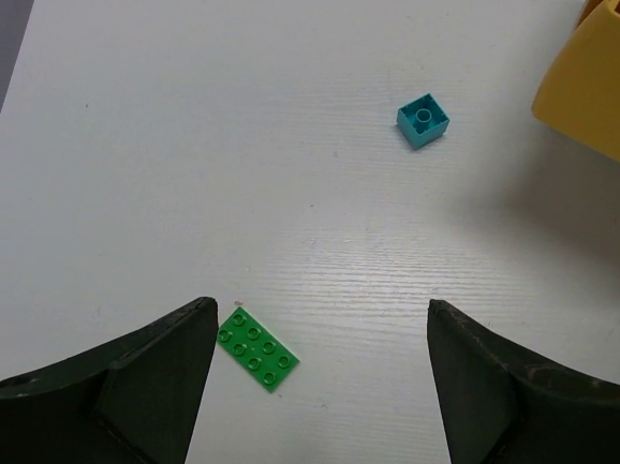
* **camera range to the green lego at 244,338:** 325 mm
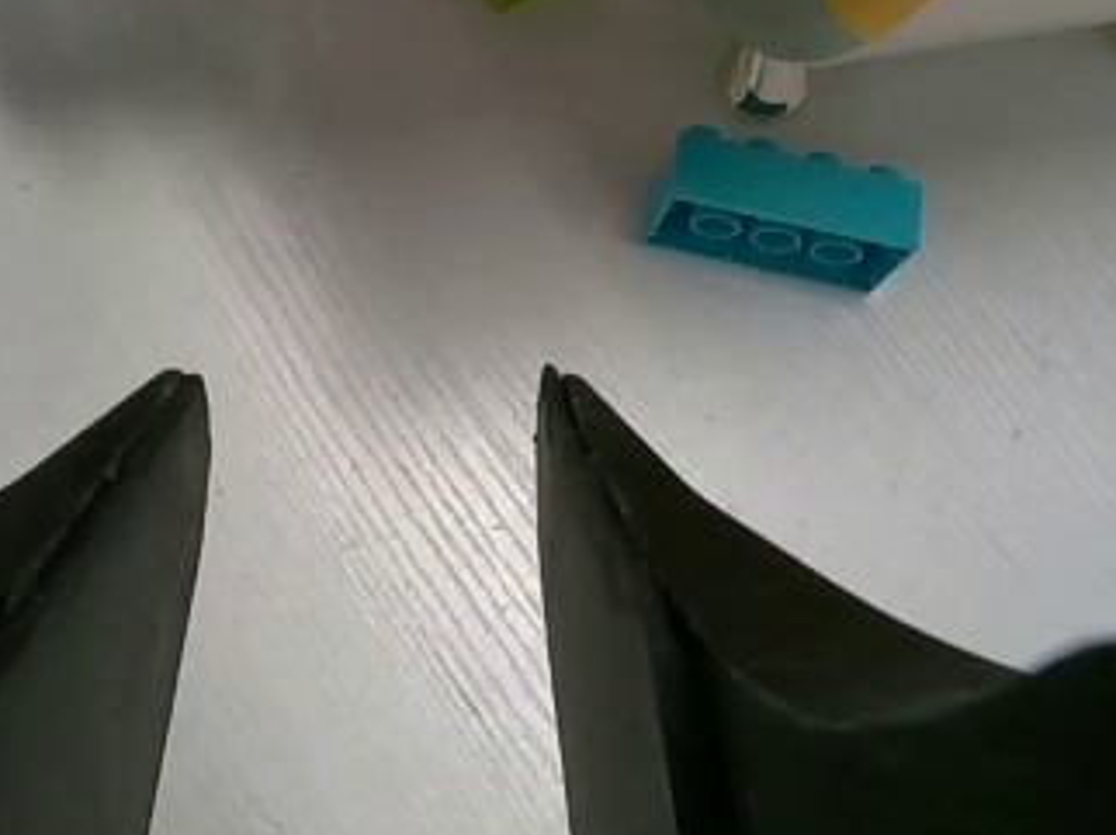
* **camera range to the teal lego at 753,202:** 336 mm
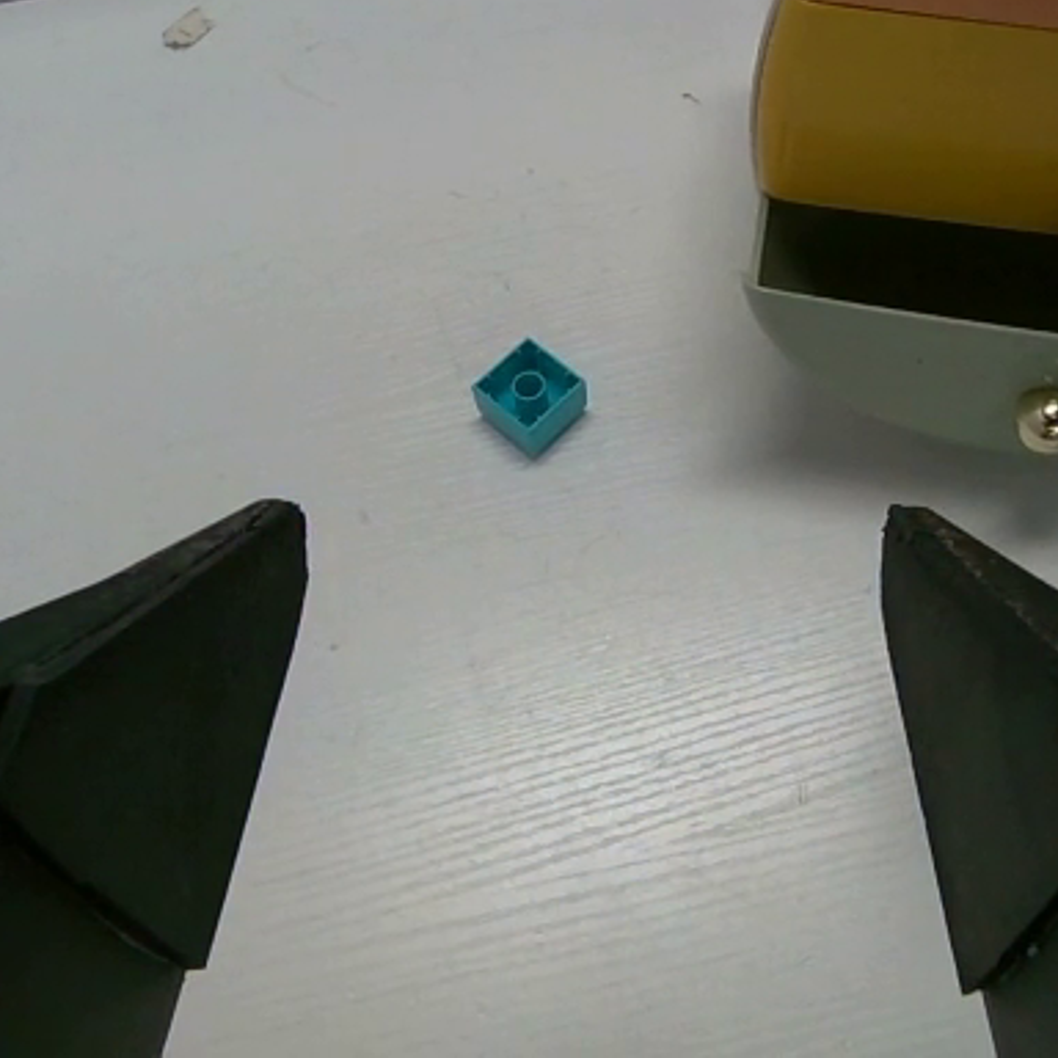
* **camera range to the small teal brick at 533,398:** 416 mm
